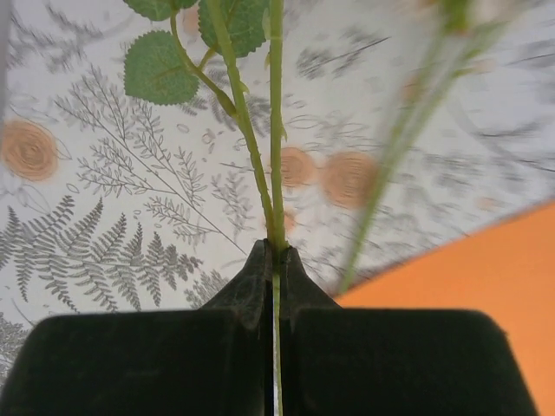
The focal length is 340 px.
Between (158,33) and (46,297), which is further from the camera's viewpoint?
(46,297)

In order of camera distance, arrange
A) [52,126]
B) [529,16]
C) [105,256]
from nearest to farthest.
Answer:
1. [529,16]
2. [52,126]
3. [105,256]

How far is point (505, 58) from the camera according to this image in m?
0.201

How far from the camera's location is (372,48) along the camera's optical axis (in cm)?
20.1

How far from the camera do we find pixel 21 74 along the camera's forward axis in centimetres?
21.1

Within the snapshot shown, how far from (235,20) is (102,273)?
200mm

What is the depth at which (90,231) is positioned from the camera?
0.244 metres

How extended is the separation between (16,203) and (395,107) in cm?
26.7

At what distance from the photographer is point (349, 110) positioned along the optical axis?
0.698ft

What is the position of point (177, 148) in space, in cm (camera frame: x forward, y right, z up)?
(22.3, -6.4, 4.0)

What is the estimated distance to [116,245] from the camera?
0.247 metres

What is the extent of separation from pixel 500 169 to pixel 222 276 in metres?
0.205

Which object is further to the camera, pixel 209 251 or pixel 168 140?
pixel 209 251

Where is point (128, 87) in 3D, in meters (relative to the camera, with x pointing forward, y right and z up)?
(0.212, -0.091, 0.076)

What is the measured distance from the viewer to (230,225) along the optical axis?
24.0 centimetres

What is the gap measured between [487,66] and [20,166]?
1.014 feet

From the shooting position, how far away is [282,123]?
0.709ft

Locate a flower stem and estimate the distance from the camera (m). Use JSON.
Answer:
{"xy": [276, 130], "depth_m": 0.217}
